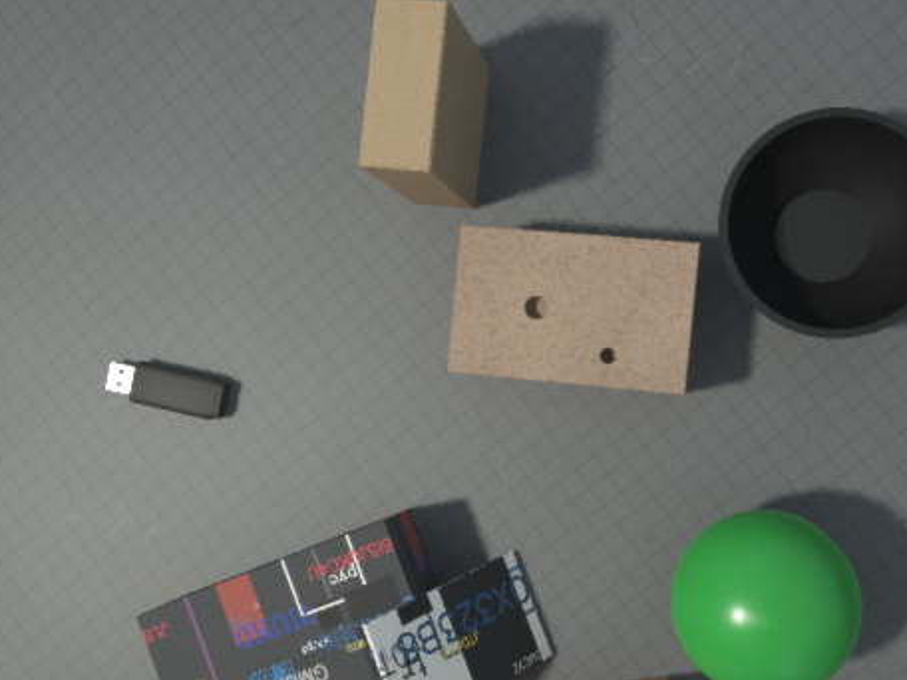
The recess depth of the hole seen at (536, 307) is 0.006 metres.
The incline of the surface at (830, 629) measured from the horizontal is 36°.
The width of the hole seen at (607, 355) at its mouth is 0.006 metres.
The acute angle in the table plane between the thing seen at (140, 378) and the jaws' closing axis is 11°.
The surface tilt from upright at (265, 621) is 90°.
